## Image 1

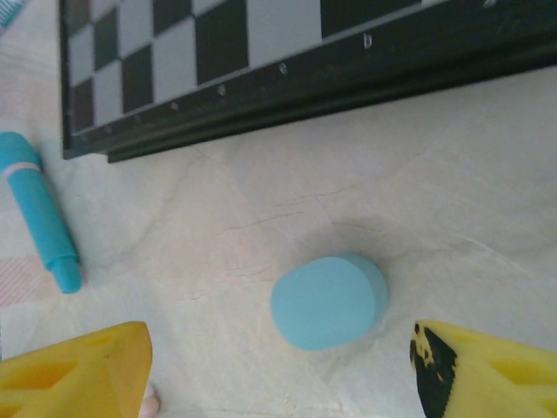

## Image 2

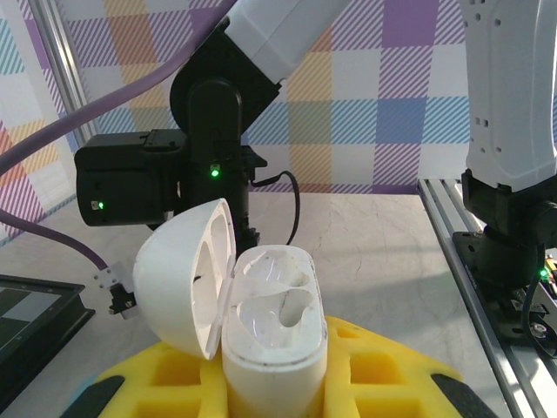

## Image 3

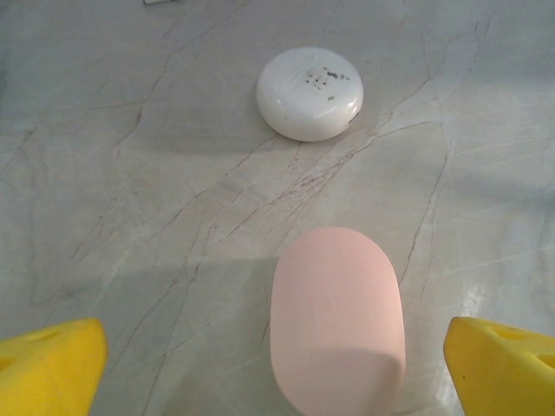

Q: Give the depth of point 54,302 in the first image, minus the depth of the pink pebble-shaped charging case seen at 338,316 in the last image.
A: 32.0 cm
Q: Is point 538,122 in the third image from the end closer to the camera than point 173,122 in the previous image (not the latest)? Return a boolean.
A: true
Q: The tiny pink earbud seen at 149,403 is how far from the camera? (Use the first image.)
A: 28.3 cm
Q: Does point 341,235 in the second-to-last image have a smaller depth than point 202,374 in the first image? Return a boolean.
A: false
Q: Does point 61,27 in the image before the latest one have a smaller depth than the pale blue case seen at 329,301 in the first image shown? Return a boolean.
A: false
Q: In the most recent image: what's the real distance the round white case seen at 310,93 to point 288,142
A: 2.5 cm
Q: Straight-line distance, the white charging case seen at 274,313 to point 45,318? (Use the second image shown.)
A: 38.4 cm
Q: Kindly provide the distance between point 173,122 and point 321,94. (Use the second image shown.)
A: 32.4 cm
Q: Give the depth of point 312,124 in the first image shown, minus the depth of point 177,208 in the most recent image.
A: 4.4 cm
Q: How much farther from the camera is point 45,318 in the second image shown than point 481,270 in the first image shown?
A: 21.2 cm
